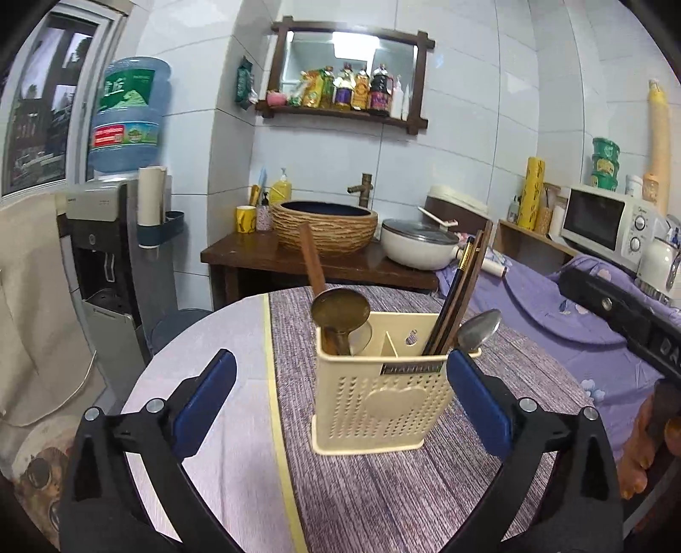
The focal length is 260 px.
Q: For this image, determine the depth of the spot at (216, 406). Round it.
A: around 0.08 m
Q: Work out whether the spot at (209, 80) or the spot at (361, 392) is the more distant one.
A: the spot at (209, 80)
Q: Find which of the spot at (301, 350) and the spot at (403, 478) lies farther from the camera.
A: the spot at (301, 350)
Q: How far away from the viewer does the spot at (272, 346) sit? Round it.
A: around 0.41 m
